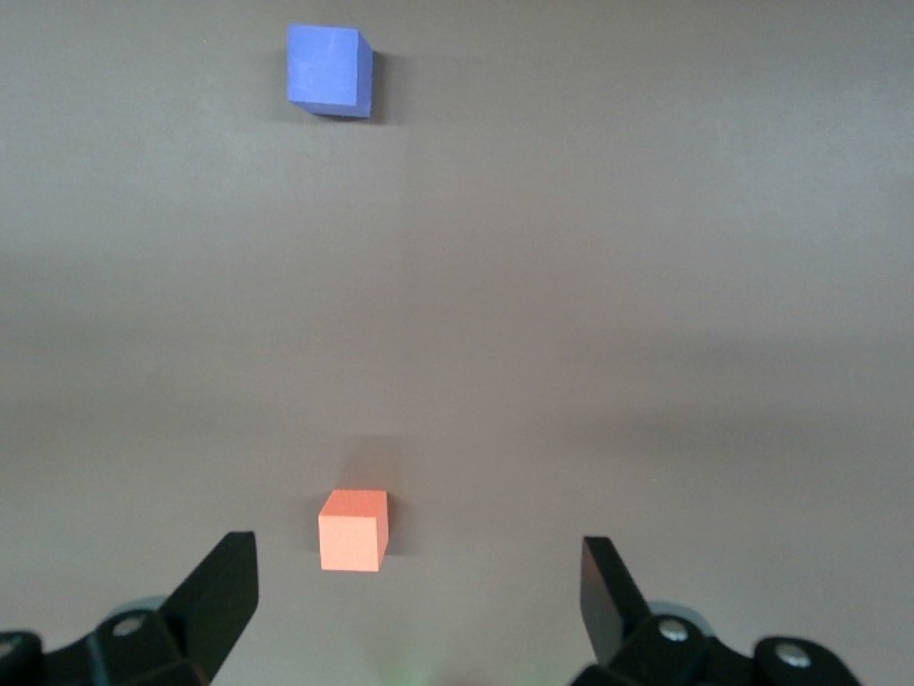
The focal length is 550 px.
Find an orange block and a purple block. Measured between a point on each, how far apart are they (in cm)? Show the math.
Orange block: at (353, 530), depth ~ 56.4 cm
Purple block: at (330, 67), depth ~ 45.9 cm
Offset across the image ~ 42.1 cm
Depth offset = 56.4 - 45.9 = 10.5 cm
Total distance = sqrt(offset across the image**2 + depth offset**2) = sqrt(42.1**2 + 10.5**2) = 43.4 cm
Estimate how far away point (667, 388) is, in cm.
57.3
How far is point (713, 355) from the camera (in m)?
0.563
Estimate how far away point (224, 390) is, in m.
0.596
